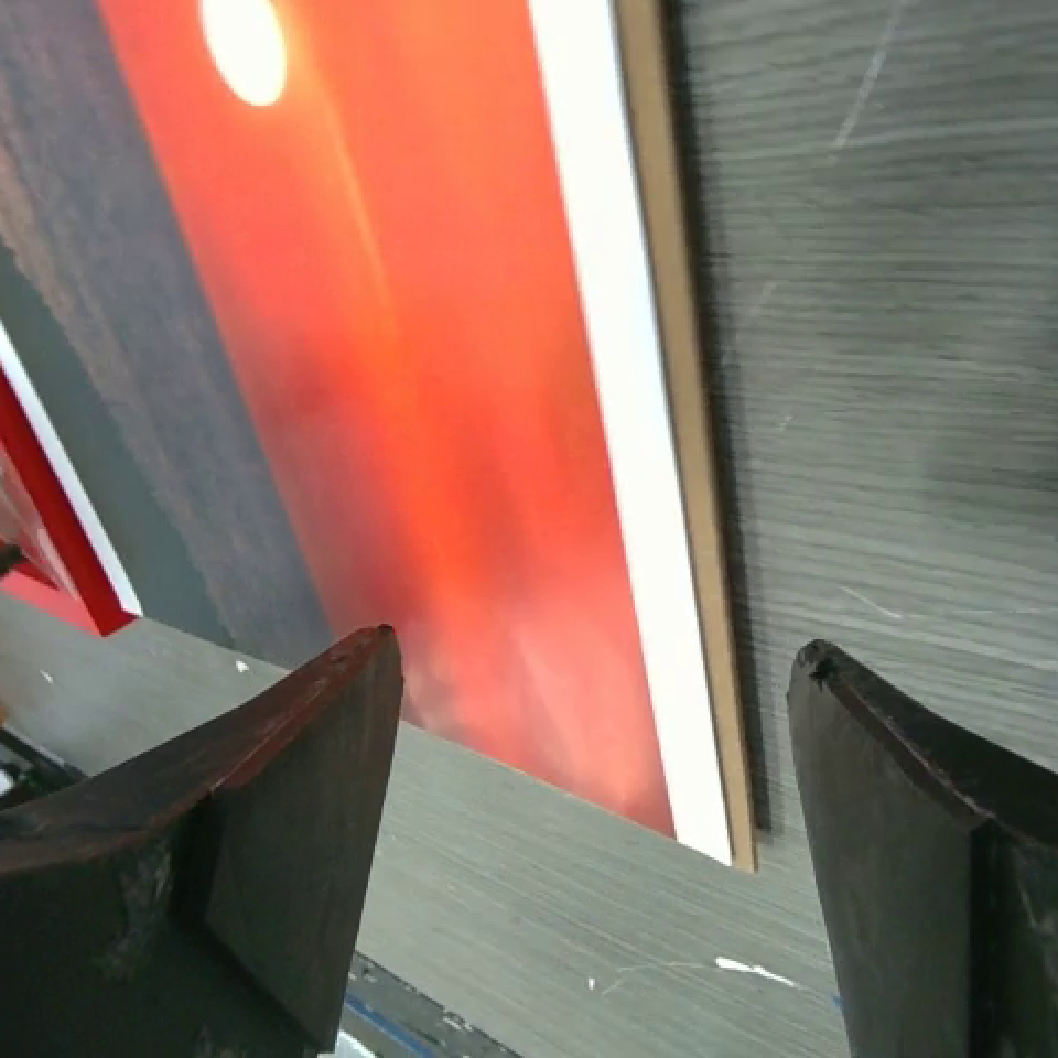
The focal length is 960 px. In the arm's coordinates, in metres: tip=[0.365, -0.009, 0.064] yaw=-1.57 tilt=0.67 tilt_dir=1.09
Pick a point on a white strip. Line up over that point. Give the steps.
White strip: pixel (644, 494)
Spot straight below the gripper: (754, 506)
Gap right in the picture ≈ -0.022 m
Gap up in the picture ≈ -0.002 m
Picture right, in the arm's axes = (cos(yaw), sin(yaw)) = (cos(-1.57), sin(-1.57)) = (0.001, -1.000)
Picture up, in the arm's axes = (-sin(yaw), cos(yaw)) = (1.000, 0.001)
Move = gap right · picture right + gap up · picture up = -0.022 · (0.001, -1.000) + (-0.002) · (1.000, 0.001) = (-0.002, 0.022) m
Goal = tip + move = (0.365, -0.009) + (-0.002, 0.022) = (0.363, 0.013) m
Length of the move = √((-0.002)² + 0.022²) = 0.022 m
Lined up before moving (within 0.02 m)? 0.022 ≥ 0.02, so no
